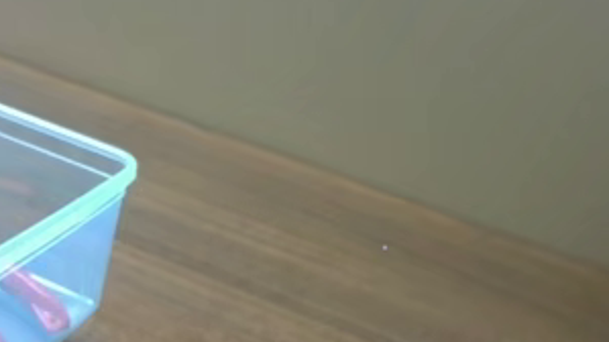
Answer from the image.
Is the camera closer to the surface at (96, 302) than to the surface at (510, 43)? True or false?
True
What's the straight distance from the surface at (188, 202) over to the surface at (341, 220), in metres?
0.129 m
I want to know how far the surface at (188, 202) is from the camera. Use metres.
0.538 m
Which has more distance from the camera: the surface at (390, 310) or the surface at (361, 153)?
The surface at (361, 153)
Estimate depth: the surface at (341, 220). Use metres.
0.567 m
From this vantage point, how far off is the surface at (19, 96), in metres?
0.649 m
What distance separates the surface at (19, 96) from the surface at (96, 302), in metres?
0.337 m
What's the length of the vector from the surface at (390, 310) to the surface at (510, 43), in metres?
0.256 m
